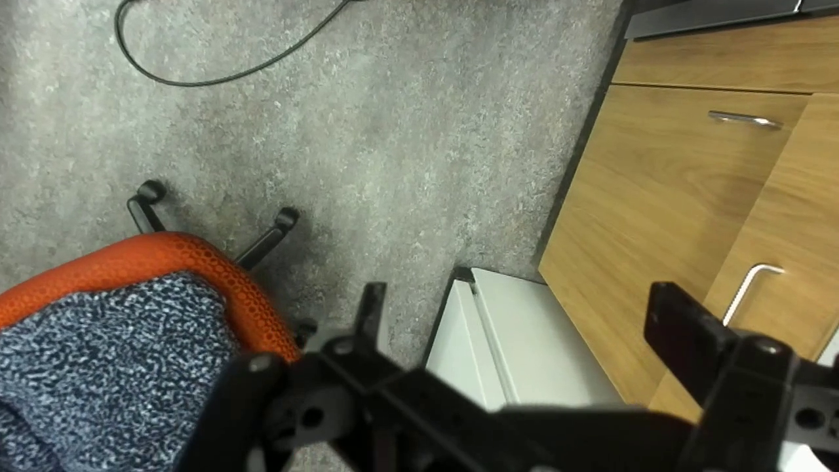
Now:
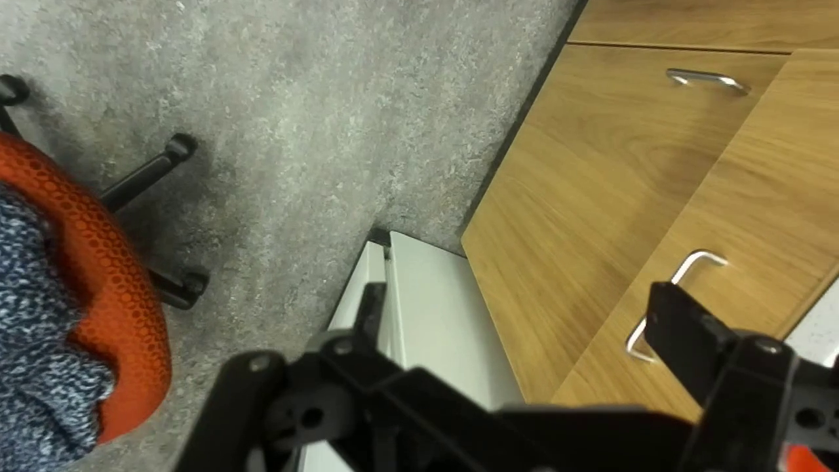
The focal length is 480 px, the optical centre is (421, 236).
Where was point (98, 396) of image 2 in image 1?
hidden
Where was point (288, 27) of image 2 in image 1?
[366, 107]
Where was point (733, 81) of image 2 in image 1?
[766, 121]
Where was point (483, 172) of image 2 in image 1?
[549, 204]
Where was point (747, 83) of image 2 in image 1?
[779, 120]
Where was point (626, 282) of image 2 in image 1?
[703, 294]
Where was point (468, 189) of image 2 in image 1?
[537, 221]
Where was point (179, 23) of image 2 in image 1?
[277, 118]
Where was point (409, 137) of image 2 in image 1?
[479, 183]
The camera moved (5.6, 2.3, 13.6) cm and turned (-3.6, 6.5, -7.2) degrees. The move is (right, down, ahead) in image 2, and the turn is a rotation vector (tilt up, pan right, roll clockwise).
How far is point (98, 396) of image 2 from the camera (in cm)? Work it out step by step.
Same point in image 1: hidden, so can't triangulate
Depth ≈ 68.7 cm
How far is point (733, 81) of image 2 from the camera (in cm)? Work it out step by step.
Same point in image 1: (766, 121)
Lens distortion: small
Without the rotation = (766, 121) rotated by (3.6, -6.5, 7.2) degrees = (706, 137)
Parallax in y = 137 − 81 = 56 px
Pixels from centre = 137 − 236 = -99 px
Depth = (focal length × move down − pixels from centre × move ahead) / parallax = (480 × 2.3 − (-99) × 13.6) / 56 = (1104 − (-1346.4)) / 56 = 2450.4 / 56 = 43.8 cm
